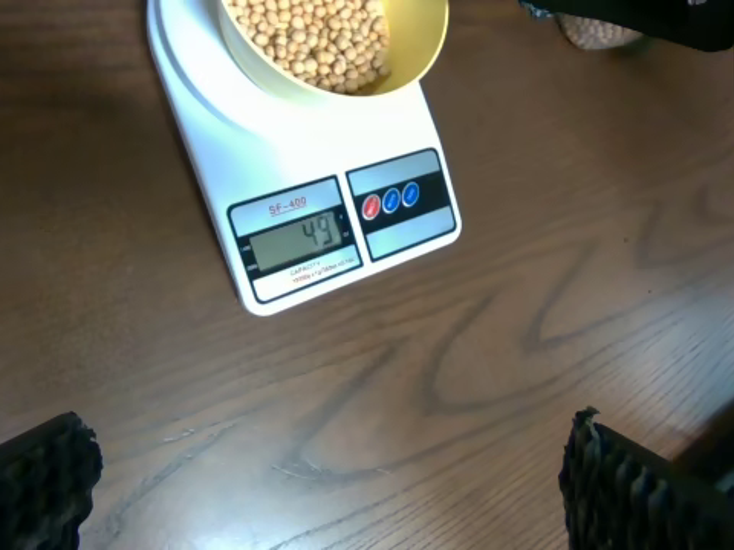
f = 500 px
Operator: Would you say the pale yellow bowl located at <407, 52> is left or right of the gripper?
Robot: right
Operator: For the tool to point directly at the pale yellow bowl located at <407, 52>, does it move up or down in the camera picture?
Robot: up
Operator: How far forward, along the gripper's axis, is the scale located at <324, 176> from the tips of the jaws? Use mm.
Robot: 211 mm
Operator: Distance the end effector must still advance to draw even with the pale yellow bowl located at <407, 52>? Use mm.
Robot: 218 mm
Operator: How much left-right adjustment before the fingers are lined up with the scale located at <324, 176>? Use mm.
Robot: left: 6 mm
